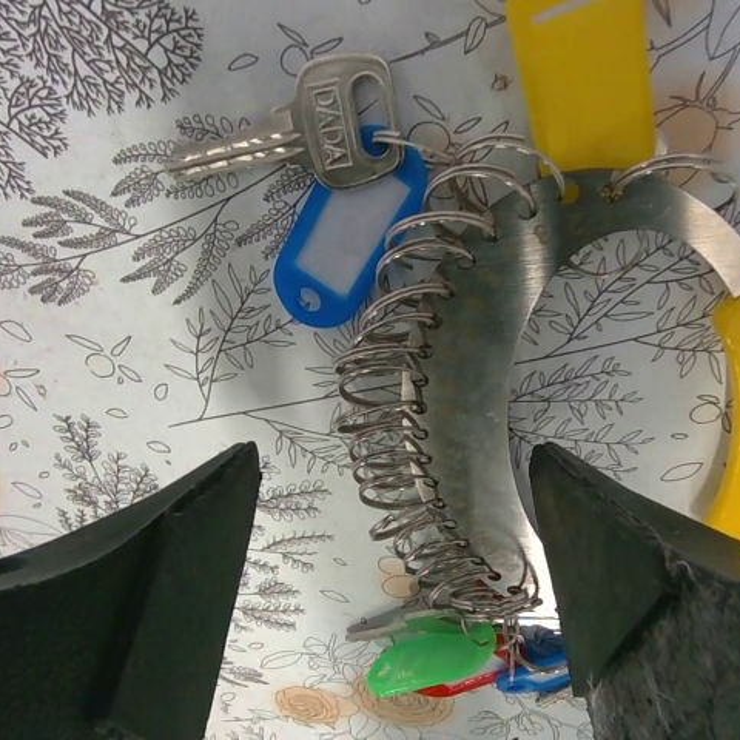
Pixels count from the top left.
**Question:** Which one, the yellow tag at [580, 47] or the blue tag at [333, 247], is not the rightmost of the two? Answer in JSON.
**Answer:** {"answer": "the blue tag"}

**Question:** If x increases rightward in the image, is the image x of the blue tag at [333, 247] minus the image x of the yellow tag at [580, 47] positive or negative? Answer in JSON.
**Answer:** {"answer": "negative"}

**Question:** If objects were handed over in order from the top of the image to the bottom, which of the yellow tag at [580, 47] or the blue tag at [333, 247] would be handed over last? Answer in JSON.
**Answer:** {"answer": "the blue tag"}

